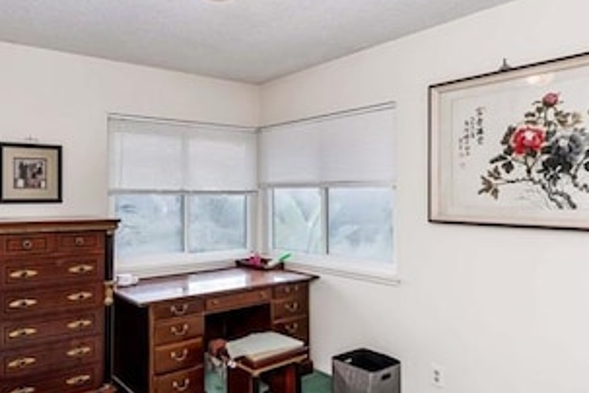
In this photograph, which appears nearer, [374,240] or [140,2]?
[140,2]

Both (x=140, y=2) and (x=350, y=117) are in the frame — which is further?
(x=350, y=117)

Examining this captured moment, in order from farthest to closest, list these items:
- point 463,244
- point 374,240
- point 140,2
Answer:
point 374,240 → point 463,244 → point 140,2

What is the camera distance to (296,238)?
4234 mm

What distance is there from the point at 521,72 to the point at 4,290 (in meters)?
2.99

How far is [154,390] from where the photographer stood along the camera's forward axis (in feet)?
9.55

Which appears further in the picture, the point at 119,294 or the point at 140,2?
the point at 119,294

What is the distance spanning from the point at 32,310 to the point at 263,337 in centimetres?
144

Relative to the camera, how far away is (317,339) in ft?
12.8

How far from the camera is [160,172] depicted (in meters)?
3.85

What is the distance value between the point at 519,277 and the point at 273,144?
2246mm

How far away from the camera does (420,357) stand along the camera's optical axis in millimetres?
3204

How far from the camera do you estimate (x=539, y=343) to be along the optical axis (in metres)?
2.71

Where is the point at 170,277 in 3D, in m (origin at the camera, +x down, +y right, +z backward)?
(0.63, -0.98, -3.74)

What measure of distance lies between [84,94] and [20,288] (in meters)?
1.47

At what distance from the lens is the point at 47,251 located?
2.72 meters

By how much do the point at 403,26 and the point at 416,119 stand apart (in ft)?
1.86

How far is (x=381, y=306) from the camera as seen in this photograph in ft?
11.3

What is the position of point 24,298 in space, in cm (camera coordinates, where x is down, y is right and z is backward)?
(58, -154, -263)

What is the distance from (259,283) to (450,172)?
1.46 metres

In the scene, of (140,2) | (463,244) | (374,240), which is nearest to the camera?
(140,2)

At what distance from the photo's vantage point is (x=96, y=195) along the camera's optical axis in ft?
11.3

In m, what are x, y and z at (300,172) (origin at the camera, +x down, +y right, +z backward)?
(-0.19, 0.02, -4.09)
